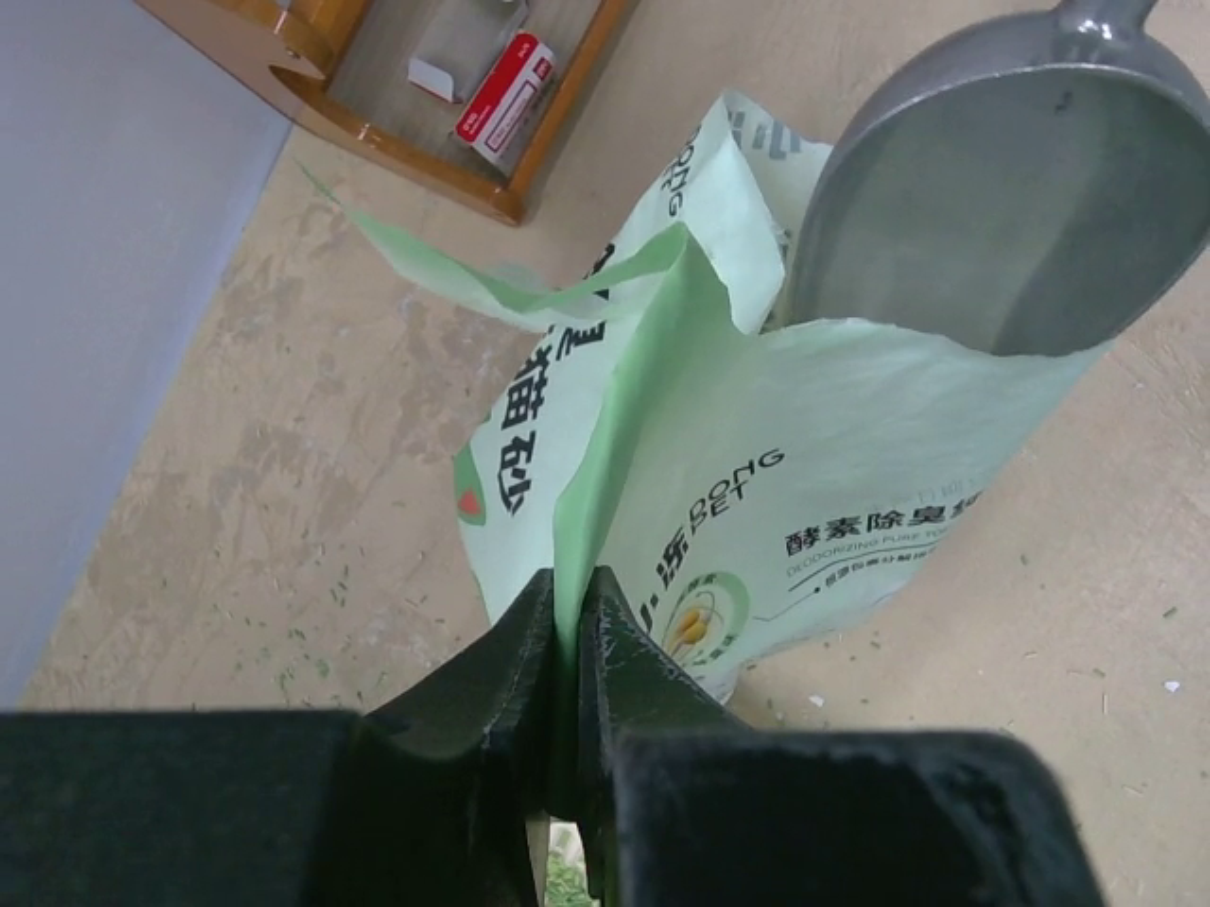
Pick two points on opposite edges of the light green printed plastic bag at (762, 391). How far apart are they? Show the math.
Physical size ≈ 17.1 cm
Edges: (681, 154), (842, 624)
Size in pixels = √((842 − 681)² + (624 − 154)²) = 497 px
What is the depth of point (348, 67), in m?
0.473
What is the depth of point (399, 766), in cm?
4.1
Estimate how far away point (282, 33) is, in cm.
29.6
